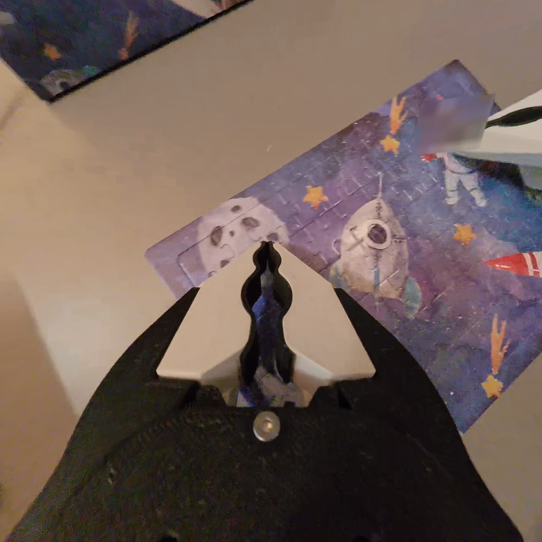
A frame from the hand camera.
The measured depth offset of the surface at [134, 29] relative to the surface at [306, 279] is 50 mm.
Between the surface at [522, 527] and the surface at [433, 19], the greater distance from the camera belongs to the surface at [433, 19].
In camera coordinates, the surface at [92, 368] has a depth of 132 mm.
